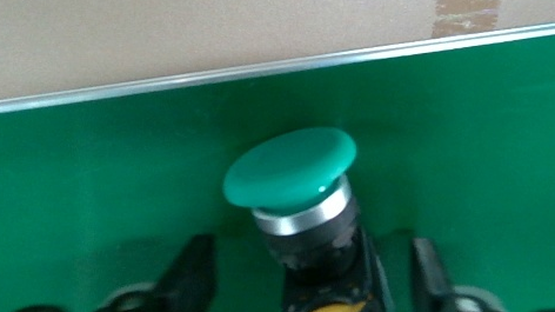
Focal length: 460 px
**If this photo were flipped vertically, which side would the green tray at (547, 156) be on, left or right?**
Right.

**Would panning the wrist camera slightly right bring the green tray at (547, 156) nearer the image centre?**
Yes.

